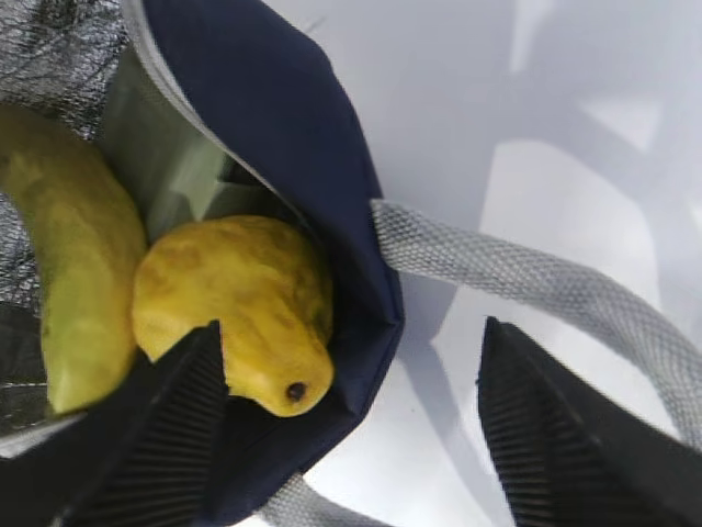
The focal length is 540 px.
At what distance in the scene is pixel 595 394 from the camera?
0.287 feet

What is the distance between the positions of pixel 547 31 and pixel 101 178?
0.191 meters

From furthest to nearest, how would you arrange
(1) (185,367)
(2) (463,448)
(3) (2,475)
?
(2) (463,448)
(1) (185,367)
(3) (2,475)

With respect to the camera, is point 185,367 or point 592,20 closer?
point 185,367

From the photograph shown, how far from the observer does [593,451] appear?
0.071 m

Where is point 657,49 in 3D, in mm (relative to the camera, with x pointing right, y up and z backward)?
(101, 64, -180)

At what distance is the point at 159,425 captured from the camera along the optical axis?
0.084 m

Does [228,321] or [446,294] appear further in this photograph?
[446,294]

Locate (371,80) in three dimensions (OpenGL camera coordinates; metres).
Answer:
(0.008, 0.075, -0.249)

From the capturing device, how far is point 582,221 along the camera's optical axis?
191mm

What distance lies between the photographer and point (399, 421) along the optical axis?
0.775 feet

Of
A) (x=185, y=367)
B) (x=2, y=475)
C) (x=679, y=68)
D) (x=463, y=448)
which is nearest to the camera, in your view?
(x=2, y=475)

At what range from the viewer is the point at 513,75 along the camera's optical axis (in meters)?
0.210

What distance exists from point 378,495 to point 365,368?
7.1 centimetres

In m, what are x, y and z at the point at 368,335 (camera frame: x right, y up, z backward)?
(0.006, -0.037, -0.216)

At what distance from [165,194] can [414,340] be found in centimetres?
12.3

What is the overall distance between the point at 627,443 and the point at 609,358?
0.123 meters

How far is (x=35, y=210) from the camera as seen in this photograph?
220 millimetres

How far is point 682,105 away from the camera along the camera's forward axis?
17.5cm

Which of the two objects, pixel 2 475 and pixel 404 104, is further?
pixel 404 104

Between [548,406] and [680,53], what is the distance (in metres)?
0.147

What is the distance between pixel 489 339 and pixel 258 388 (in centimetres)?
9.2

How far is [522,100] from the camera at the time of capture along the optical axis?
208mm
